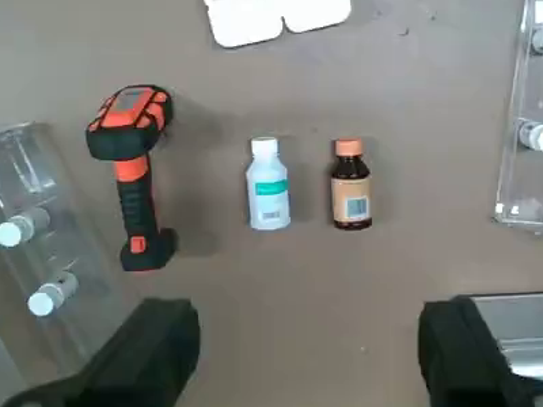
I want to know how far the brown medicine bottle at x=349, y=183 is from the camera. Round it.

about 57 cm

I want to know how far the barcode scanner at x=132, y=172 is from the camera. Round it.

about 51 cm

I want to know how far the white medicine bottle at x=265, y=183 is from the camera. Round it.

about 57 cm

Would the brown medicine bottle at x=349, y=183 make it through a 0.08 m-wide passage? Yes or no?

yes

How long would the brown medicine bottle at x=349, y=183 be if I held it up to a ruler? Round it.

about 10 cm

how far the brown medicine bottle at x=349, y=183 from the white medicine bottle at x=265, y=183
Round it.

about 9 cm

